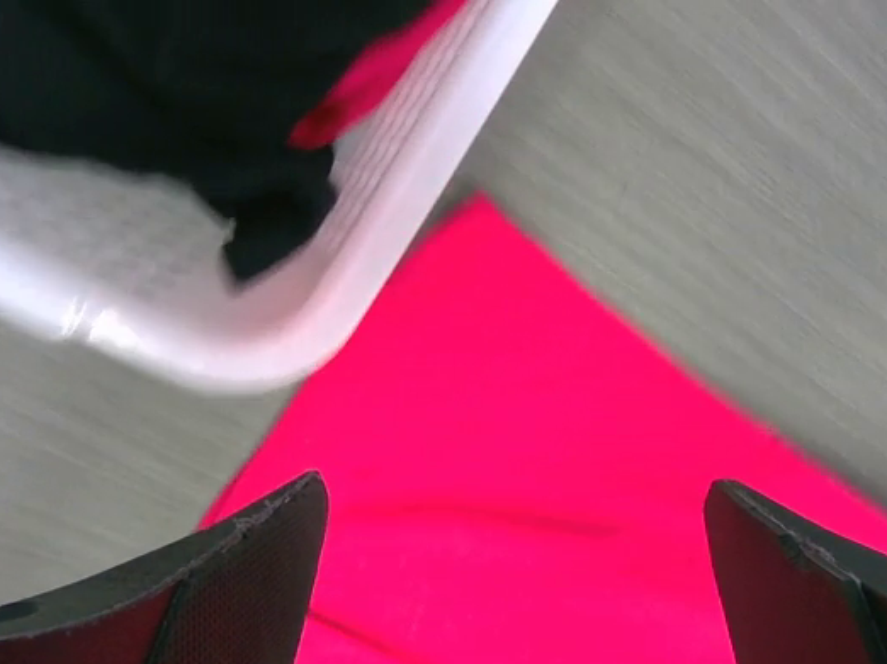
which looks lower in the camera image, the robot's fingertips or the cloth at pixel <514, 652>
The cloth at pixel <514, 652> is lower in the camera image.
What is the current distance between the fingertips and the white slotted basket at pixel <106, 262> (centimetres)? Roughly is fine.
That's about 14 cm.
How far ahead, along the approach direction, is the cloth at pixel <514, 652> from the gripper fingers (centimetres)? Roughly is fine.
The cloth at pixel <514, 652>: 5 cm.
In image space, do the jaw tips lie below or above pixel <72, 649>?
The jaw tips appear above pixel <72, 649> in the frame.
